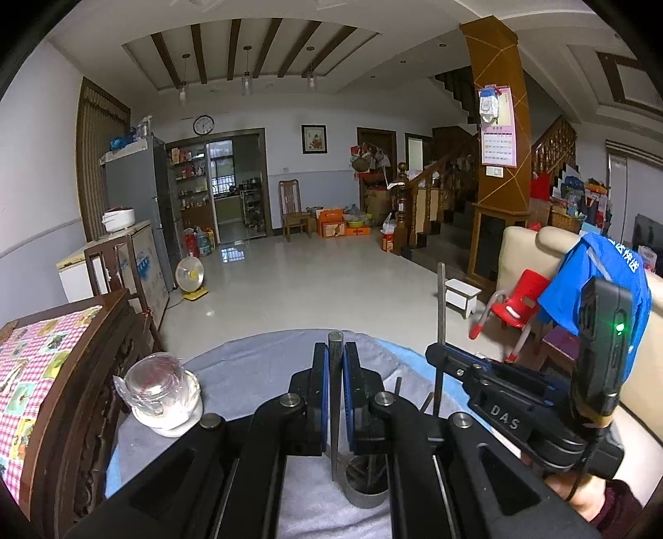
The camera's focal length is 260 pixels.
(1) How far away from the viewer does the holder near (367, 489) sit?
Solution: The camera is 29.8 centimetres from the holder near (367, 489).
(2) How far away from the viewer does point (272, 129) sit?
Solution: The camera is 389.2 centimetres from point (272, 129).
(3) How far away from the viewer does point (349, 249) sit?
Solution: The camera is 374.1 centimetres from point (349, 249).
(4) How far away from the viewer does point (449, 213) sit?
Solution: The camera is 332.4 centimetres from point (449, 213).
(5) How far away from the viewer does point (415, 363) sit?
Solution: The camera is 65.1 centimetres from point (415, 363).
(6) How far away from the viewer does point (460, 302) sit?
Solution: The camera is 191.0 centimetres from point (460, 302).
